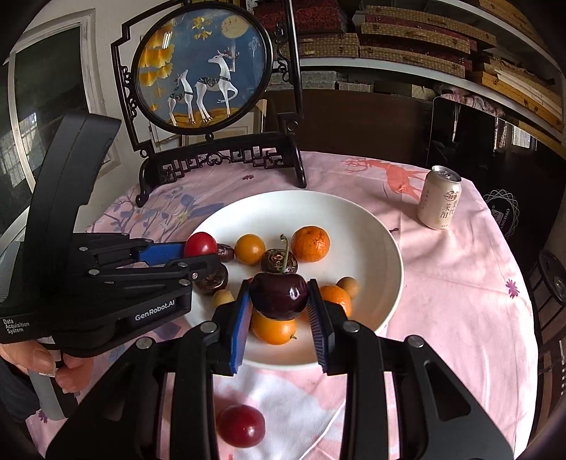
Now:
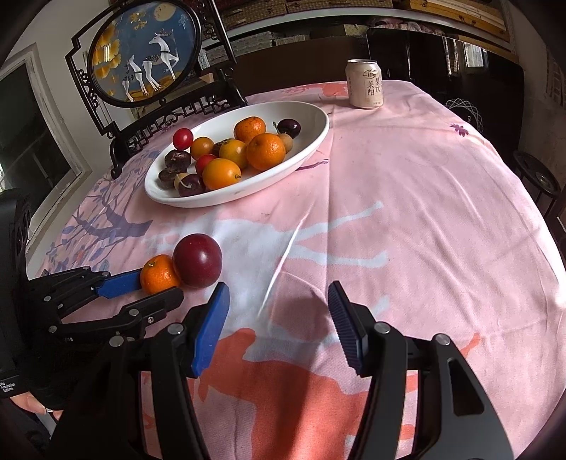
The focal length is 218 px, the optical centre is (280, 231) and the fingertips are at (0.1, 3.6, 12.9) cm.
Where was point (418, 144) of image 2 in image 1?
[472, 310]
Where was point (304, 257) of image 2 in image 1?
[338, 440]
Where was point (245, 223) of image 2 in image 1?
[289, 387]
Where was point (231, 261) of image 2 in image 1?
[270, 422]
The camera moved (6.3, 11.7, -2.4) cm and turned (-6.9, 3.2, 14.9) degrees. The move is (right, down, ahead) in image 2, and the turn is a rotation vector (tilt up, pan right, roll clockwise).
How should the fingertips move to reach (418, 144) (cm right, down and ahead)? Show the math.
In image 1: (472, 310)
Lens distortion: too large to triangulate
Depth ≈ 21.1 cm
Right of the camera ≈ 16.8 cm
Down from the camera ≈ -10.6 cm
Offset = (right, down, depth) − fingertips = (16.8, -10.6, 21.1) − (0.1, 3.6, 12.9) = (16.7, -14.2, 8.2) cm
Between the fingers? no
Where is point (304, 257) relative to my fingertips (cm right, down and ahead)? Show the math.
In image 1: (338, 440)
Lens distortion: too large to triangulate
Depth ≈ 15.5 cm
Right of the camera = (x − centre x) × depth ÷ focal length = (304 − 280) × 15.5 ÷ 218 = 1.7 cm
Down from the camera = (y − centre y) × depth ÷ focal length = (257 − 231) × 15.5 ÷ 218 = 1.8 cm
Offset = (right, down, depth) − fingertips = (1.7, 1.8, 15.5) − (0.1, 3.6, 12.9) = (1.6, -1.8, 2.6) cm
Between the fingers? no
